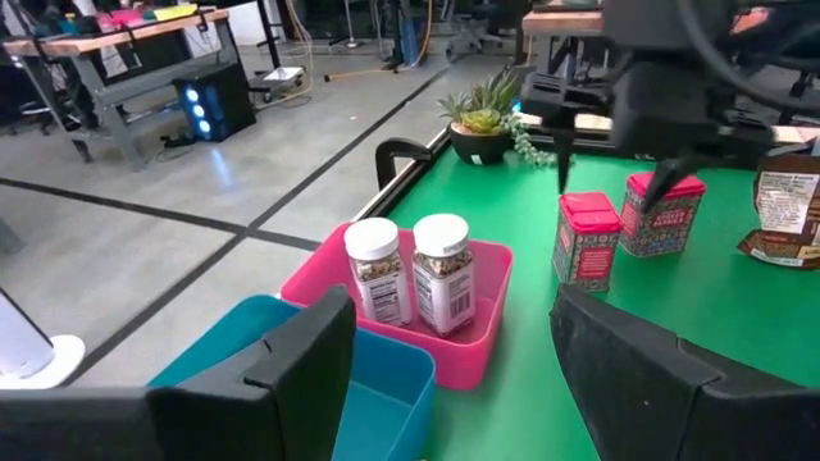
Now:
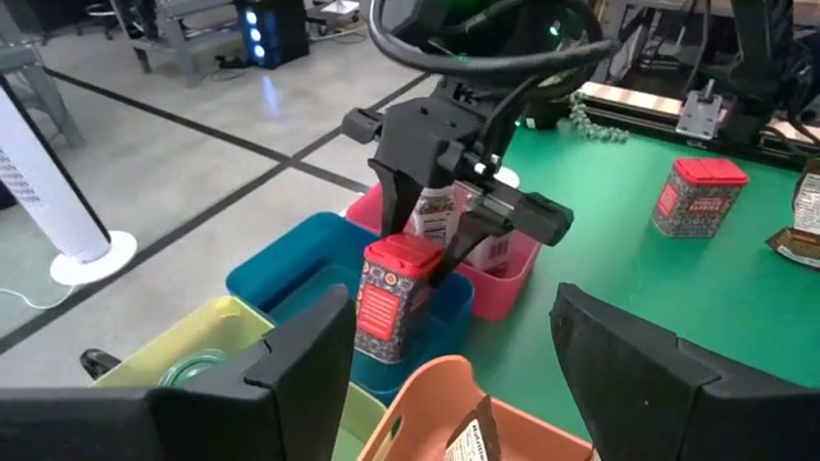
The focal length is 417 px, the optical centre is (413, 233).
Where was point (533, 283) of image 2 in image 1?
[507, 334]
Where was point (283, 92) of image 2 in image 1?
[233, 163]
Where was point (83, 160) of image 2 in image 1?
[20, 264]
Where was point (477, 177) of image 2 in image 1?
moved
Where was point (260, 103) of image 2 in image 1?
[210, 176]
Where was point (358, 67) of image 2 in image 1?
[307, 128]
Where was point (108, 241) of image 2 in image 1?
[51, 348]
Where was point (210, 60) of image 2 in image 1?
[155, 142]
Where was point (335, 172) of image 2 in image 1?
[295, 235]
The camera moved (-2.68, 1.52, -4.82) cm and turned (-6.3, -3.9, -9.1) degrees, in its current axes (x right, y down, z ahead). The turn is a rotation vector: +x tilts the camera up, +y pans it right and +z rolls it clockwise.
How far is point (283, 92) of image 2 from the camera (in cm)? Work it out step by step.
Same point in image 1: (233, 163)
Lens distortion: small
With the camera's turn undone = (233, 163) rotated by (6.3, 3.9, 9.1) degrees = (278, 92)
Disparity in x = 278 - 283 = -5 px, too small to triangulate
Depth: about 307.5 cm
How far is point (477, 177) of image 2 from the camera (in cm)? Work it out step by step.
Same point in image 1: it moved, so can't triangulate
Depth: about 27.5 cm
